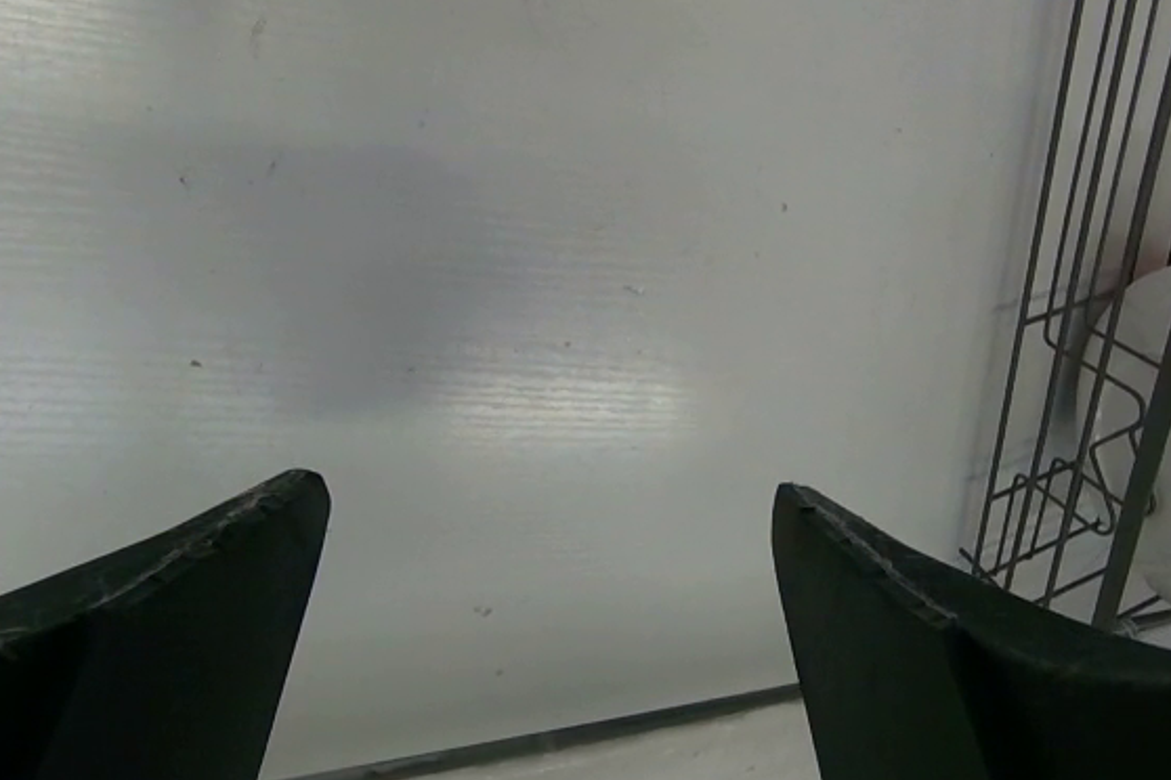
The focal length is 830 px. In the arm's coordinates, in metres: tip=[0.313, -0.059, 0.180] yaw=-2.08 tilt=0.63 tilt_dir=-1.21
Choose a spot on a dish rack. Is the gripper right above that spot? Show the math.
Dish rack: at (1148, 135)
Spot straight below the gripper: (360, 275)
Offset right in the image ≈ 0.404 m
Offset up in the image ≈ 0.035 m
Image right, in the arm's axes = (cos(yaw), sin(yaw)) = (cos(-2.08), sin(-2.08)) = (-0.487, -0.873)
Image up, in the arm's axes = (-sin(yaw), cos(yaw)) = (0.873, -0.487)
Move = offset right × image right + offset up × image up = 0.404 × (-0.487, -0.873) + 0.035 × (0.873, -0.487) = (-0.166, -0.370) m
Goal = tip + move = (0.313, -0.059) + (-0.166, -0.370) = (0.147, -0.429) m
Distance to move = √((-0.166)² + (-0.370)²) = 0.406 m
Lined up (within 0.02 m)? 0.406 ≥ 0.02, so no
